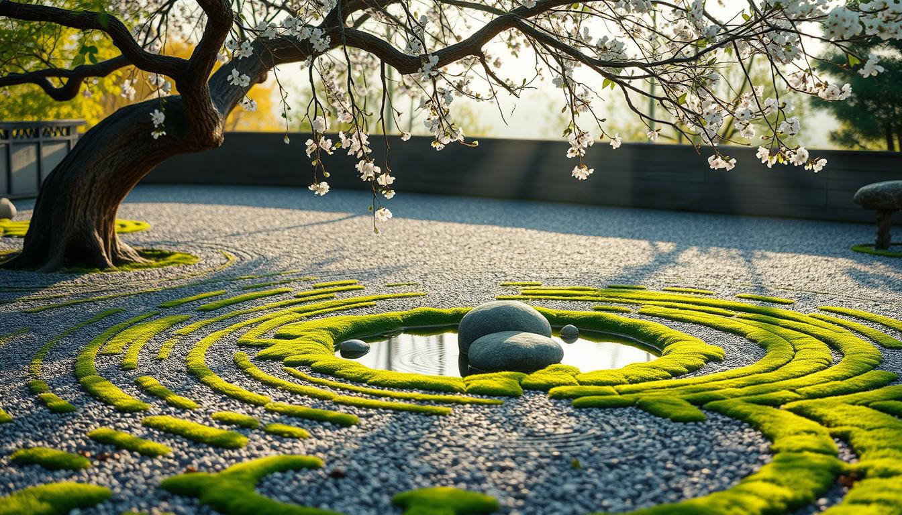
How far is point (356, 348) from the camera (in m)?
8.43
